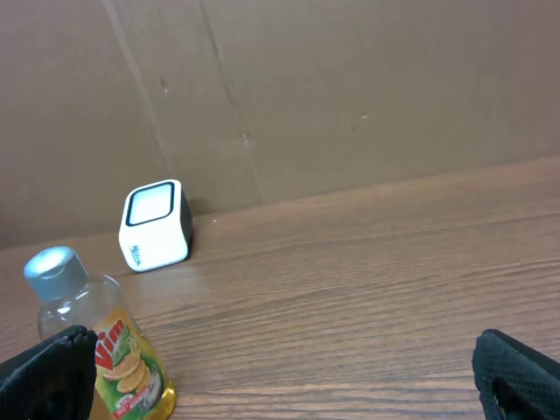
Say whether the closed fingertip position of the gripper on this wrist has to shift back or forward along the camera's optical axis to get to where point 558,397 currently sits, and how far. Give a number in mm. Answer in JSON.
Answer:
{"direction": "back", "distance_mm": 30}

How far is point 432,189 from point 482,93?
0.498 ft

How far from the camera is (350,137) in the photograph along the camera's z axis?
1.920 ft

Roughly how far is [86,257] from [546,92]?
0.753m

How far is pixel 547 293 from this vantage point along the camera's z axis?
320 millimetres

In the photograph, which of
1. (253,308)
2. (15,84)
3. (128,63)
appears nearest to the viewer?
(253,308)

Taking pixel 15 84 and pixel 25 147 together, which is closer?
pixel 15 84

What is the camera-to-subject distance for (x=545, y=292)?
1.054 feet

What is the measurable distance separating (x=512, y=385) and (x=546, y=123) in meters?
0.586

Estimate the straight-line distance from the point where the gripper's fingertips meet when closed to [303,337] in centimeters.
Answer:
27.1

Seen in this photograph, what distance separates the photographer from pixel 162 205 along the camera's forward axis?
0.558 meters

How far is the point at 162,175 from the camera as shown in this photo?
2.197 ft

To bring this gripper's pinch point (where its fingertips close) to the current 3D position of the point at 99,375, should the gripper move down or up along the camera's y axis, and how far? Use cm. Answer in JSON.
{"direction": "down", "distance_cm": 8.3}

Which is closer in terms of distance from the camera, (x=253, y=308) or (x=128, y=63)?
(x=253, y=308)

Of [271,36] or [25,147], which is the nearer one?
[271,36]

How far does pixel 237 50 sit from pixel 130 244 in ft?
1.041

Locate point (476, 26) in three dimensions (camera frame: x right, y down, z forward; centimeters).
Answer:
(26.2, -24.5, 49.1)

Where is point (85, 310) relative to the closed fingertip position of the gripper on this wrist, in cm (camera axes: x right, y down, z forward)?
(-13.6, 3.4, 16.7)

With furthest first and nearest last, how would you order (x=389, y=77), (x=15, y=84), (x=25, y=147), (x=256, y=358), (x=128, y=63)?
(x=25, y=147), (x=15, y=84), (x=128, y=63), (x=389, y=77), (x=256, y=358)

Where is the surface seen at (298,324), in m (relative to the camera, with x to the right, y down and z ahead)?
(0.018, 0.112, 0.370)

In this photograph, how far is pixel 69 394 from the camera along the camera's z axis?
0.086m

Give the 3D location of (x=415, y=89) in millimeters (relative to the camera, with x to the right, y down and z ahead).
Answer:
(197, -175, 538)

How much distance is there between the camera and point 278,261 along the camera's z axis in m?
0.480

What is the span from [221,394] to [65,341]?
0.265 meters

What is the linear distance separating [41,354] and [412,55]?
0.556m

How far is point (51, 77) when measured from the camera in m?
0.620

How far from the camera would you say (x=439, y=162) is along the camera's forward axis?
58.0 centimetres
